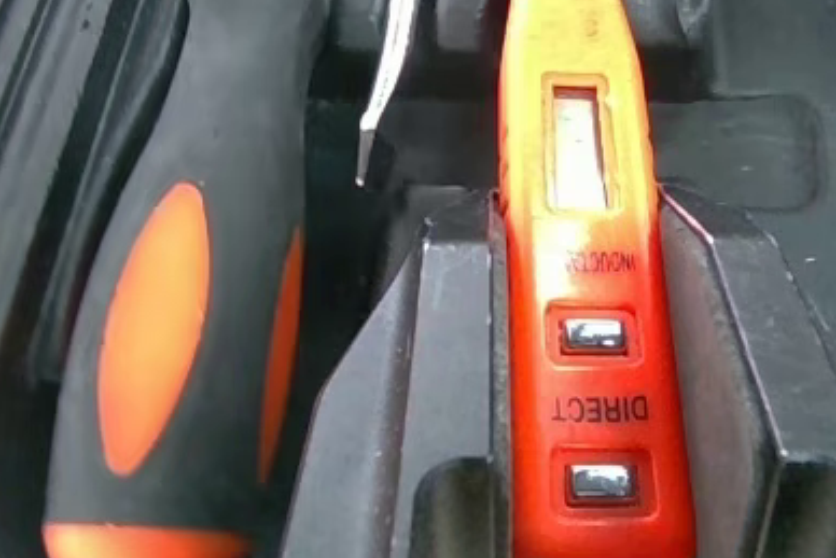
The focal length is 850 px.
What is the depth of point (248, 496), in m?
0.095
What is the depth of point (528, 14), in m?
0.105
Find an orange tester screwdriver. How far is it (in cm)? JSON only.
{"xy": [600, 457], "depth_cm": 7.7}
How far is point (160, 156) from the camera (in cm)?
10.6
